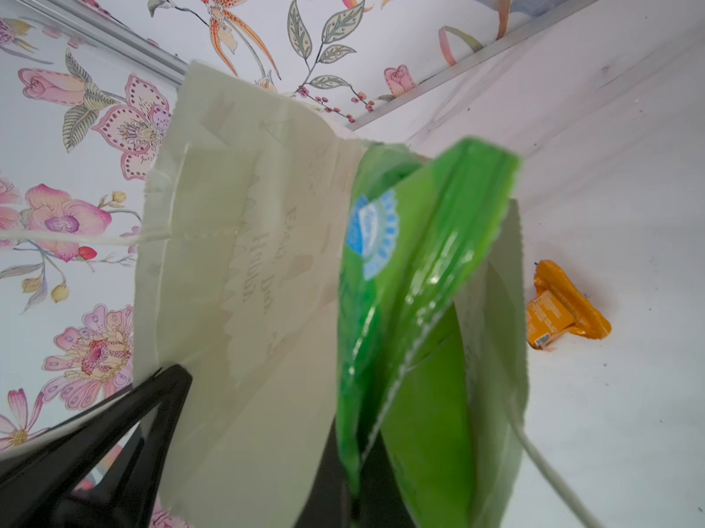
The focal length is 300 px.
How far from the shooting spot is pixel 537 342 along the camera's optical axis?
258 millimetres

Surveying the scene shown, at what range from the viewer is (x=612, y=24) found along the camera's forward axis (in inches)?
10.65

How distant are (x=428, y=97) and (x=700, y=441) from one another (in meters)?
0.43

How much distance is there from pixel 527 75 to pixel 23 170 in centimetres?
67.0

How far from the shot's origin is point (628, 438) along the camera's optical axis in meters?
0.22

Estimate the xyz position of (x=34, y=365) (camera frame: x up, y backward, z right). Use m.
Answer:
(-0.133, -0.421, -0.446)

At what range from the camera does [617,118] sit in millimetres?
256

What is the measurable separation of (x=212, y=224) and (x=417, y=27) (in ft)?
1.30

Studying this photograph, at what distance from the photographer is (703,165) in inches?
8.43

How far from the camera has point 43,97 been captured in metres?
0.42

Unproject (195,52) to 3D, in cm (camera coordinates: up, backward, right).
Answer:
(33.6, -48.9, -26.5)

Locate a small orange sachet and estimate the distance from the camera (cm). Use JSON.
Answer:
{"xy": [562, 306], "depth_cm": 25.1}

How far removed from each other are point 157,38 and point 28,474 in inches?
23.18

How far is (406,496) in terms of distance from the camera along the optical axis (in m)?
0.10

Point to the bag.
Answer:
(237,274)

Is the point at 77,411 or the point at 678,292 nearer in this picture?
the point at 678,292

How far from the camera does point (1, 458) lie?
0.11 metres

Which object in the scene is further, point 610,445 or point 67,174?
point 67,174

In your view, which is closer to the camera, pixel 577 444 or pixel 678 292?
pixel 678 292
